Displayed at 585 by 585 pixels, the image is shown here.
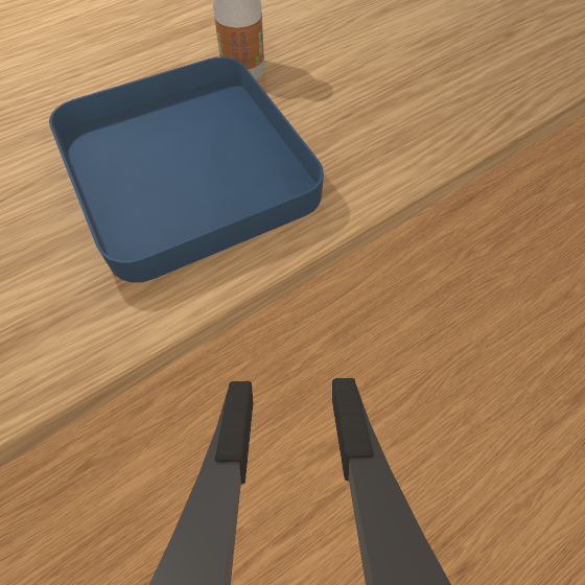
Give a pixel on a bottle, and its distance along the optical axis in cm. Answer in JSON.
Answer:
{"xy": [240, 32], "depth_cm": 45.4}

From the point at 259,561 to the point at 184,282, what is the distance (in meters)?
0.842

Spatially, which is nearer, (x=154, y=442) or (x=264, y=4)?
(x=264, y=4)

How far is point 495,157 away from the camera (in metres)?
0.459

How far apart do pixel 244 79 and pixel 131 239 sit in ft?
0.733

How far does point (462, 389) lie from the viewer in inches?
45.82

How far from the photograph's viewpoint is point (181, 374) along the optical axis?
1178 mm

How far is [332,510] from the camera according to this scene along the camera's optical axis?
3.341 ft

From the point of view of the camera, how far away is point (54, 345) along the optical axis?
340mm

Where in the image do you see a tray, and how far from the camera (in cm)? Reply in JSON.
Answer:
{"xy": [183, 166], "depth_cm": 43.1}

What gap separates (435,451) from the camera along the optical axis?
1.084m

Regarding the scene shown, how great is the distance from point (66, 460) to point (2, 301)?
869 mm

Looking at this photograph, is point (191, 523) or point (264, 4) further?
point (264, 4)

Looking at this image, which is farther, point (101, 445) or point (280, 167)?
point (101, 445)

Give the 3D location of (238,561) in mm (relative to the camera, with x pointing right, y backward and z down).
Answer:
(-117, -967, 585)

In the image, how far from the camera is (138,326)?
1.144 ft

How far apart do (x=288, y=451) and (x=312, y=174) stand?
32.64 inches

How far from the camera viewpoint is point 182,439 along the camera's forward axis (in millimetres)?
1095

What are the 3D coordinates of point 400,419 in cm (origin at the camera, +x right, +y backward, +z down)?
(27.3, -112.3, 32.1)
